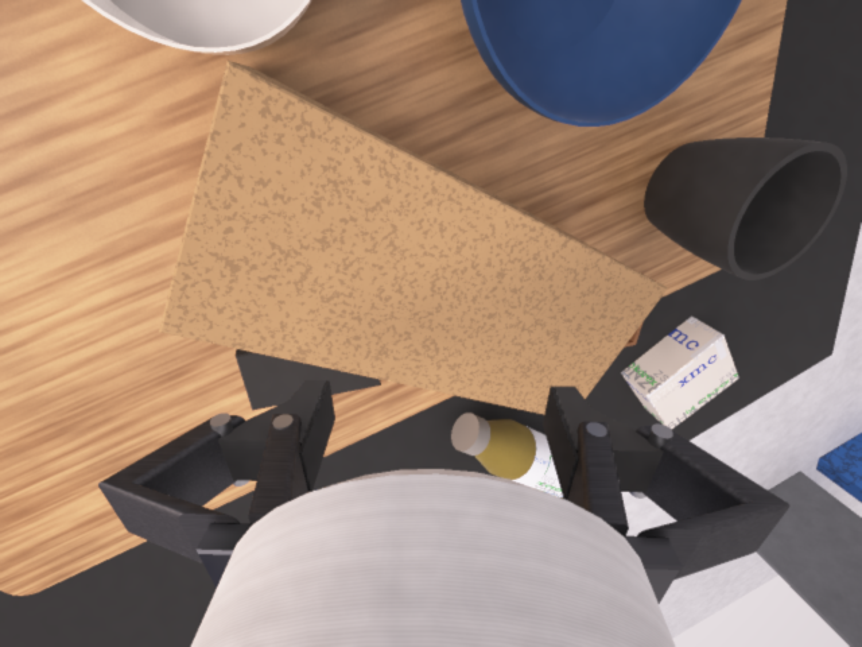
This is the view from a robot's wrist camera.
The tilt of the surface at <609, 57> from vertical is 49°.
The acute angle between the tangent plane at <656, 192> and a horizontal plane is 78°.
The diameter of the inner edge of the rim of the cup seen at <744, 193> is 69 millimetres.
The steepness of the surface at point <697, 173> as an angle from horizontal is 83°.
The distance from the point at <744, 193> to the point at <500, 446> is 223 millimetres.
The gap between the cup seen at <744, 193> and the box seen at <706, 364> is 94 millimetres.
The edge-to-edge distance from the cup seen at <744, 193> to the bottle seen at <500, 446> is 177 millimetres.
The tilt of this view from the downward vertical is 35°.
